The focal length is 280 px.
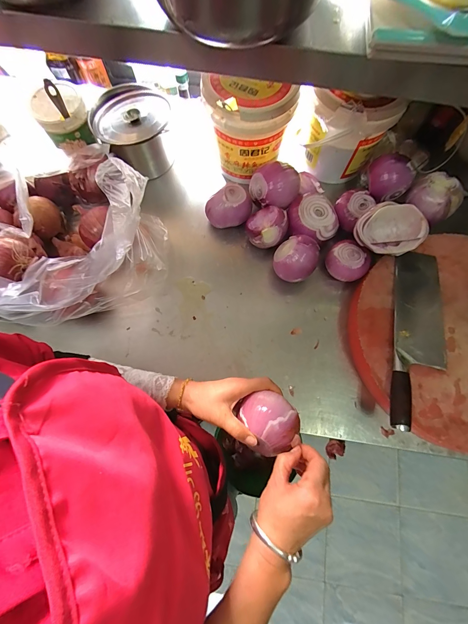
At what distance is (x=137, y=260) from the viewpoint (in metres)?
0.498

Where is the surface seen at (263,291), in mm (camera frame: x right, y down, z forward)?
(63, -43, 592)

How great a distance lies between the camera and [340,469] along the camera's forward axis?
1170 mm

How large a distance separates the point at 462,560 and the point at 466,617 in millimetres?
169

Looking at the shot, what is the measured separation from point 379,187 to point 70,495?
0.685 m

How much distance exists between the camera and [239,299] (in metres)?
0.580

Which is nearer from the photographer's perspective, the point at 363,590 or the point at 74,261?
the point at 74,261

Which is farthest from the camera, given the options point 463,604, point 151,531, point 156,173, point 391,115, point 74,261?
point 463,604

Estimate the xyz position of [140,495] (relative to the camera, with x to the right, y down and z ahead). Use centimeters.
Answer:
(-6.0, 11.9, 17.9)

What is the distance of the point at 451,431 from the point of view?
1.486 feet

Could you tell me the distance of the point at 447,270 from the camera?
1.795ft

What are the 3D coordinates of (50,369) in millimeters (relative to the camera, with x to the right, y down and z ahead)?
(-129, 40, 193)

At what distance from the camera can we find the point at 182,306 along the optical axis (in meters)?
0.571

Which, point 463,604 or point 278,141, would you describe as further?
point 463,604

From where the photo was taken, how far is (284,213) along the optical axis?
1.821 feet

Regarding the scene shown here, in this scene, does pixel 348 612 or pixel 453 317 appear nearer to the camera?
pixel 453 317

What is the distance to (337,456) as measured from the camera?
1.185 m

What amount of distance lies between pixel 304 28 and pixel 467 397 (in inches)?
24.34

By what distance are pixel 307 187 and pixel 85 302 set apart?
51.2cm

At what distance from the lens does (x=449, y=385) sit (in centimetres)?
47.9

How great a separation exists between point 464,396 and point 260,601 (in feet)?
1.459

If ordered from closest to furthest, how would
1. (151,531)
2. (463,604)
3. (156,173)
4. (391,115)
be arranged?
(151,531) → (391,115) → (156,173) → (463,604)

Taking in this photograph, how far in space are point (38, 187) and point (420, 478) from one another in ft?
5.326
